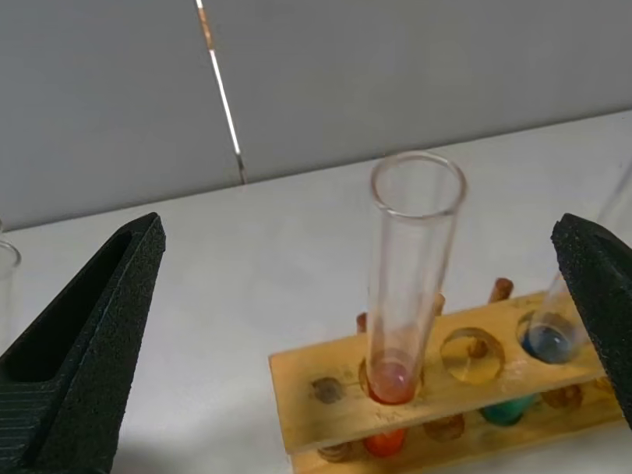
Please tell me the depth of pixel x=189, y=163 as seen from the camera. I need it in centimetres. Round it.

36

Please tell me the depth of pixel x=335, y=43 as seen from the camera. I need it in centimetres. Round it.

31

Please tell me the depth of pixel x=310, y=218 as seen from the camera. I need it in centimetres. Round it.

35

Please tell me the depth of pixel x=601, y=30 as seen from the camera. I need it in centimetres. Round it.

34

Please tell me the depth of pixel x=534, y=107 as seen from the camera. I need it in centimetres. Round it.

38

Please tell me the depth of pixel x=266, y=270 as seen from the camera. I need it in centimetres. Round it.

32

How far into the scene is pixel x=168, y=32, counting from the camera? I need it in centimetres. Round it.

28

